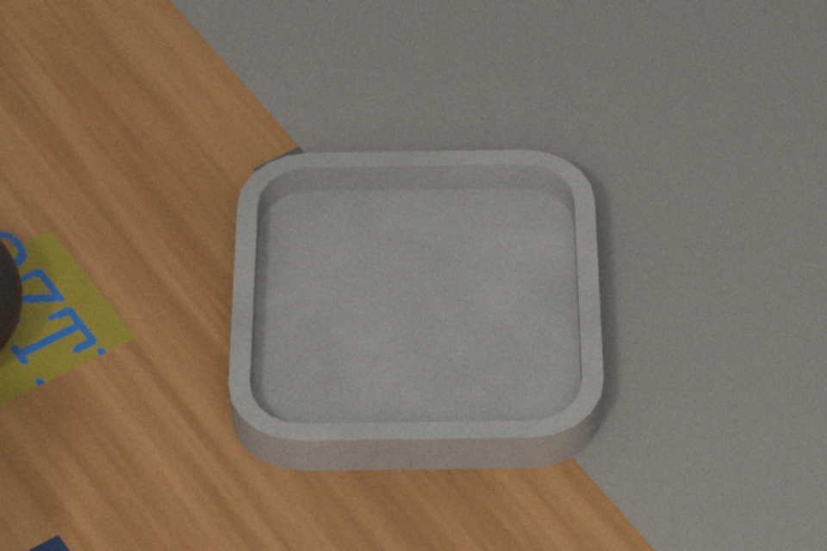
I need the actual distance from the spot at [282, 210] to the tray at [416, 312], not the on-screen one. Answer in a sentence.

The spot at [282, 210] and the tray at [416, 312] are 53 millimeters apart.

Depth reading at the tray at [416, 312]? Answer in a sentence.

Relative to the camera, the tray at [416, 312] sits at a depth of 863 millimeters.

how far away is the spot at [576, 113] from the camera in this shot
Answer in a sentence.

The image puts the spot at [576, 113] at a depth of 915 millimeters.

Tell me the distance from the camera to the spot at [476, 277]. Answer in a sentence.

Measured from the camera, the spot at [476, 277] is 871 millimeters away.

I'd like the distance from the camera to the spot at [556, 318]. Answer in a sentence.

Relative to the camera, the spot at [556, 318] sits at a depth of 860 millimeters.

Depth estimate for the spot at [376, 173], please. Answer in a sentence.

From where the picture was taken, the spot at [376, 173] is about 887 millimeters away.

